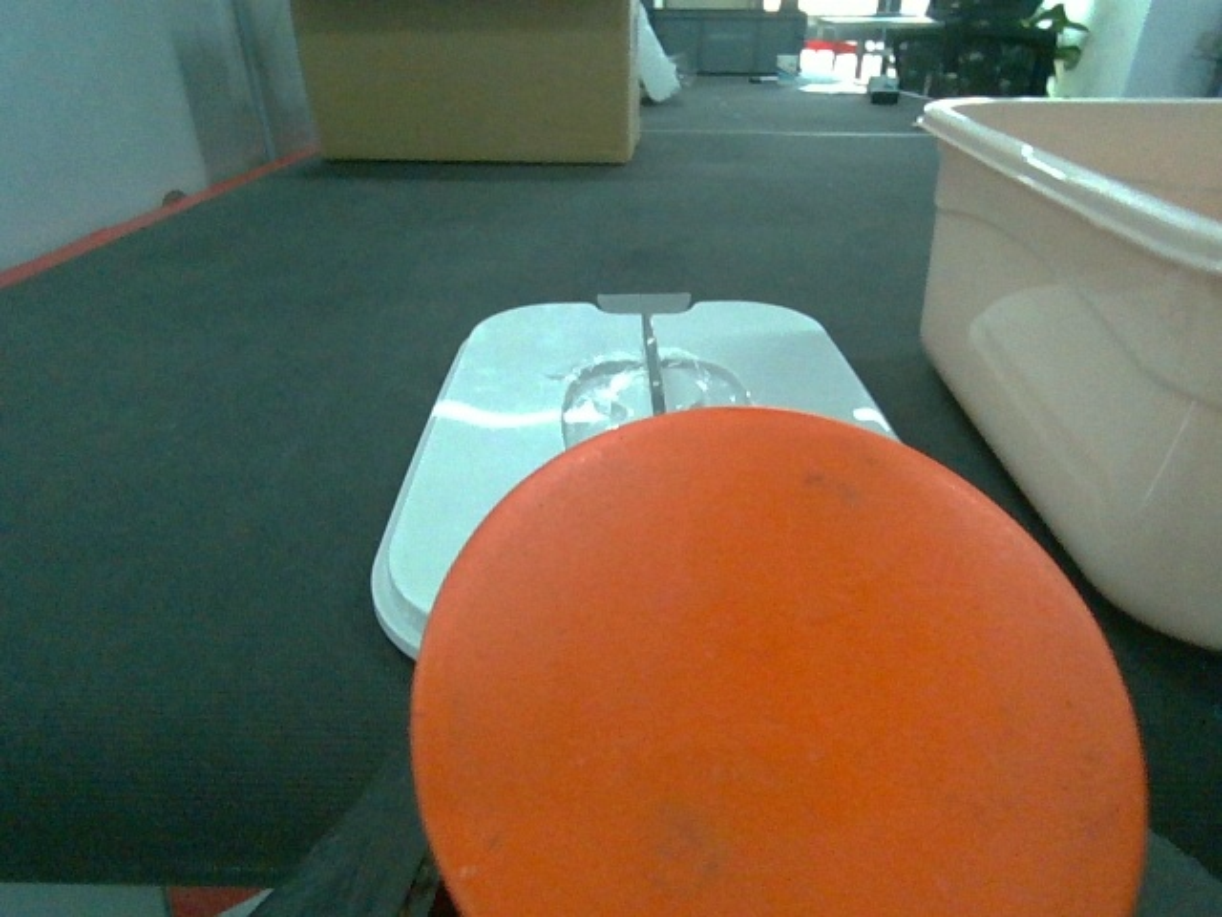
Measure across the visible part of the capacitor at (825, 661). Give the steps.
Real size ≈ 6.2 cm
Edge pixels: (417, 661), (1114, 661)
Apparent size = 1114 - 417 = 697 px
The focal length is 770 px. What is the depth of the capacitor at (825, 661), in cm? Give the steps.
Distance from the camera = focal length * real size / apparent size = 770 * 6.2 / 697 = 6.8 cm
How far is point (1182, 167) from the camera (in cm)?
43.9
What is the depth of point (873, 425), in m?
0.367
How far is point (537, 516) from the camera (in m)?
0.075
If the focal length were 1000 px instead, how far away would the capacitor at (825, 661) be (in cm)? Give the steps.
Distance from the camera = focal length * real size / apparent size = 1000 * 6.2 / 697 = 8.9 cm
